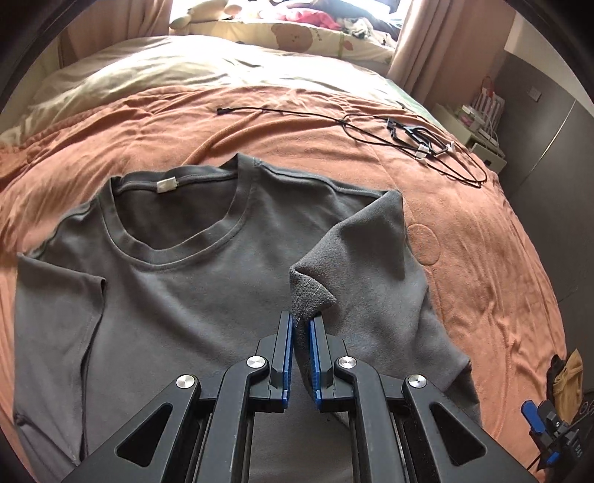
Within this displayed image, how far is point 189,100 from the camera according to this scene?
1.094 feet

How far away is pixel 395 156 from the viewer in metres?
0.336

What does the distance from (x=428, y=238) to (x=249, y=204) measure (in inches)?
8.35

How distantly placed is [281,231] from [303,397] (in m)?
0.149

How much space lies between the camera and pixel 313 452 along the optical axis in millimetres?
131

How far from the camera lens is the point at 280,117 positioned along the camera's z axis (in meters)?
0.334

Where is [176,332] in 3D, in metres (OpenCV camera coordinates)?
(-0.100, 0.061, 0.163)

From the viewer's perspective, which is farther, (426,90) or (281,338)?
(426,90)

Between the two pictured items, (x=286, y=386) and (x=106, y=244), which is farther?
(x=106, y=244)

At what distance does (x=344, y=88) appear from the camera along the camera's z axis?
49.7 centimetres

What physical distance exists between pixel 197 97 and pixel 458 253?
524 millimetres

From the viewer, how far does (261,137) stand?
0.286m

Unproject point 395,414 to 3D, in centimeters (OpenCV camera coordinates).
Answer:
(3.5, 5.5, 6.2)

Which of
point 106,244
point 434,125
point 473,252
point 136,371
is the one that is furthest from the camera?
point 434,125

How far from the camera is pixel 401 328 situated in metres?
0.172

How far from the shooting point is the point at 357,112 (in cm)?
41.0

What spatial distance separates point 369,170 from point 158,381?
0.342m

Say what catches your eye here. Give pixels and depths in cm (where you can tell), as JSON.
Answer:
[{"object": "grey T-shirt", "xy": [178, 297], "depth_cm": 17.5}, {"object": "black cable", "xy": [415, 134]}]
